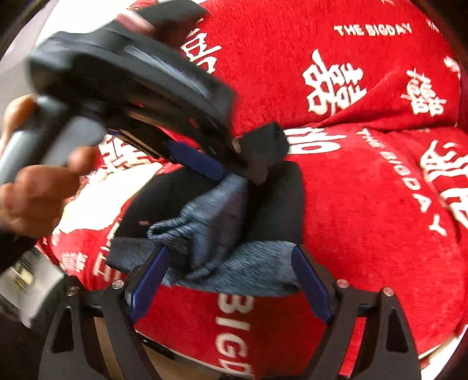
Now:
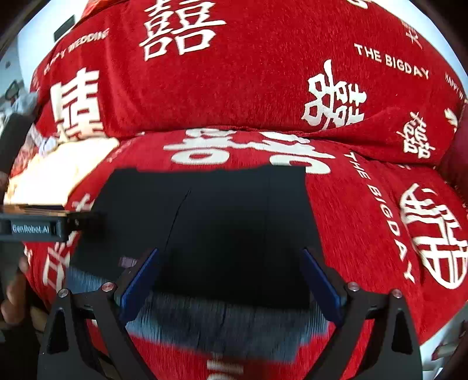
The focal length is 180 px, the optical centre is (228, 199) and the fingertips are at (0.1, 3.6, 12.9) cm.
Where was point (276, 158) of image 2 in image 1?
[290, 148]
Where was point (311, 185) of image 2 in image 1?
[319, 162]
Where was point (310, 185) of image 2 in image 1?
[318, 162]
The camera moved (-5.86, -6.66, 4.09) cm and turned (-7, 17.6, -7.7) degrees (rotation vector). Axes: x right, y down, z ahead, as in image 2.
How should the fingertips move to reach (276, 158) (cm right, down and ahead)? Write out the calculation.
In image 1: (290, 148)
Lens distortion: too large to triangulate
Depth by eye ≈ 34.5 cm
Right of the camera ≈ 9.6 cm
Down from the camera ≈ -8.2 cm
From the fingertips = (right, down, depth) − fingertips = (9.6, -8.2, 34.5) − (0.1, 3.6, 12.9) = (9.5, -11.8, 21.6) cm
If I closed now, would that point be between the fingertips? no
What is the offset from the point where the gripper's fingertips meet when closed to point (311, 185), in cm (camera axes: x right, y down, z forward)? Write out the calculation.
In image 1: (319, 162)
Lens distortion: too large to triangulate
Depth by eye ≈ 28.5 cm
Right of the camera ≈ 14.4 cm
Down from the camera ≈ -2.3 cm
From the fingertips = (right, down, depth) − fingertips = (14.4, -2.3, 28.5) − (0.1, 3.6, 12.9) = (14.3, -5.9, 15.6) cm
If I closed now, would that point be between the fingertips? no
